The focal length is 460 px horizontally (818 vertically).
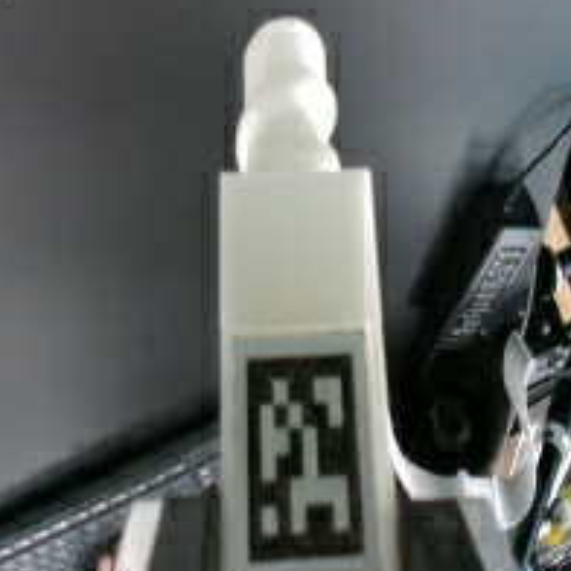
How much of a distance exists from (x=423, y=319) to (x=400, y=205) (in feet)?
0.395

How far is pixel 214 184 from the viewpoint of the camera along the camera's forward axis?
330mm

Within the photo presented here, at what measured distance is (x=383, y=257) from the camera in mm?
429

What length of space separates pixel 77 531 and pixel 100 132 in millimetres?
278

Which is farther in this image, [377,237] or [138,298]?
[377,237]

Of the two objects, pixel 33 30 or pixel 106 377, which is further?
pixel 106 377

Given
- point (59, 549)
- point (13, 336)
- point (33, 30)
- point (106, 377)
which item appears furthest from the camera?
point (59, 549)

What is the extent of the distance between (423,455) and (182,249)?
31.7 cm

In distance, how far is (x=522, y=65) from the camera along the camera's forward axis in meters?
0.357

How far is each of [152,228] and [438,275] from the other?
0.941 ft

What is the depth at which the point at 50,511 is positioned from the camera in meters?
0.450

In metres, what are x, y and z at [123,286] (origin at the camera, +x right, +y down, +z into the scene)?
(-0.126, 0.001, 0.356)

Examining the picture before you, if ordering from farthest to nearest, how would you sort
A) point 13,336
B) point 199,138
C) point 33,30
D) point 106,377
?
1. point 106,377
2. point 13,336
3. point 199,138
4. point 33,30

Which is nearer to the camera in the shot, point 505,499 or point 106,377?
point 106,377

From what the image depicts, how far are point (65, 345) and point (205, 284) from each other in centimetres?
11.6

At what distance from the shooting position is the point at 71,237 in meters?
0.319

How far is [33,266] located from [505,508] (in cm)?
46.7

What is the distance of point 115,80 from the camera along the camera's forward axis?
0.272m

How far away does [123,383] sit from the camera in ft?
1.368

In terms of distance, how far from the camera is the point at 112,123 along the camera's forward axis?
28.5cm

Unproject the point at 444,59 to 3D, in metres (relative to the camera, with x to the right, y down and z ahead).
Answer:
(0.114, -0.091, 0.333)

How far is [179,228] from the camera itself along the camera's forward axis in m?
0.340

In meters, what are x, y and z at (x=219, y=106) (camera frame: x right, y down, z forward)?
(-0.043, -0.066, 0.301)
